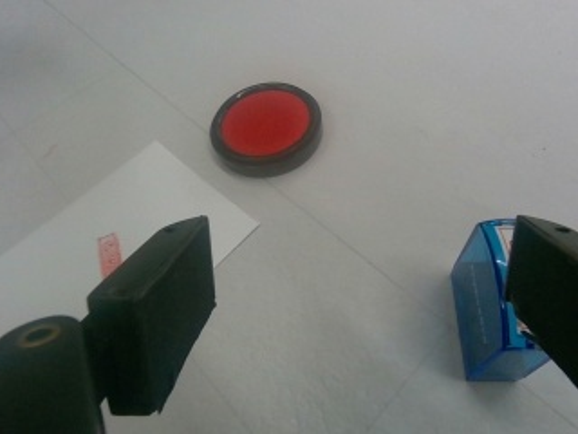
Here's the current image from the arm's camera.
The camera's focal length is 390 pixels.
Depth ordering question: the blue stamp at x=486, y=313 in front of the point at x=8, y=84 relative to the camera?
Yes
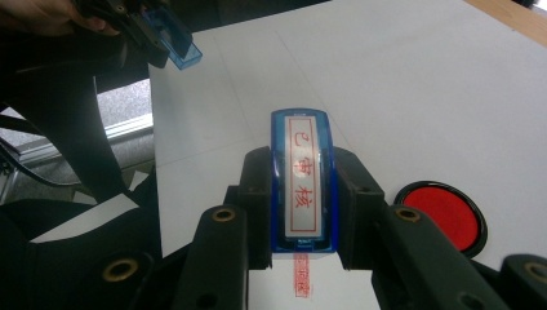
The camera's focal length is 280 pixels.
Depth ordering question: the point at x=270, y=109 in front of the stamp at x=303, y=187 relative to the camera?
No
